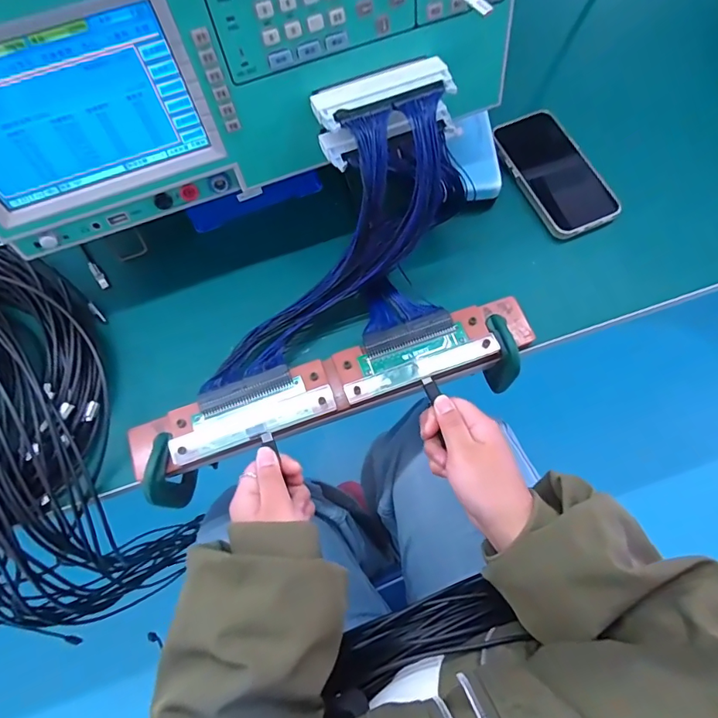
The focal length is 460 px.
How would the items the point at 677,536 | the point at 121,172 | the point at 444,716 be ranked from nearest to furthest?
the point at 444,716 → the point at 121,172 → the point at 677,536

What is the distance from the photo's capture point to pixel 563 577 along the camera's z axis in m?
0.299

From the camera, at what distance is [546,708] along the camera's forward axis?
8.23 inches

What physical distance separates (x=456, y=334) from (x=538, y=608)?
0.220m

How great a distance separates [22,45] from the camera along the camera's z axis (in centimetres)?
26.7

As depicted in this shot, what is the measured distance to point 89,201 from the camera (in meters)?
0.348

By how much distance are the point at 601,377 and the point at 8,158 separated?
201.1cm

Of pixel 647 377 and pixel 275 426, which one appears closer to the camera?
pixel 275 426

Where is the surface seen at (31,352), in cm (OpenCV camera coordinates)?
(-30.5, -0.6, 42.5)

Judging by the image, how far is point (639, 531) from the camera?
36.0 centimetres

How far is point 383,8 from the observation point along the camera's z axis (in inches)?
12.20

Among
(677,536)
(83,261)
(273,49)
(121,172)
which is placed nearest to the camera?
(273,49)

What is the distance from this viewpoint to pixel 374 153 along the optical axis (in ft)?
1.063

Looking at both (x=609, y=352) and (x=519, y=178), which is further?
(x=609, y=352)

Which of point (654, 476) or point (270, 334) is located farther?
point (654, 476)

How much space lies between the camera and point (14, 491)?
369 mm

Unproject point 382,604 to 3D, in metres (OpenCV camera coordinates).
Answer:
(0.027, 0.284, 0.526)

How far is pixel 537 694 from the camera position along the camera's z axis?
21.8cm

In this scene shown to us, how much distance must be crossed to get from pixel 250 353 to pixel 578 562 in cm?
29.6

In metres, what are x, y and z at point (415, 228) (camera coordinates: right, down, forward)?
(0.045, -0.104, 0.365)

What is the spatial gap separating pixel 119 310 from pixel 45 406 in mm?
116

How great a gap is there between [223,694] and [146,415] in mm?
245

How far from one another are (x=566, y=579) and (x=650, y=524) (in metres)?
1.866
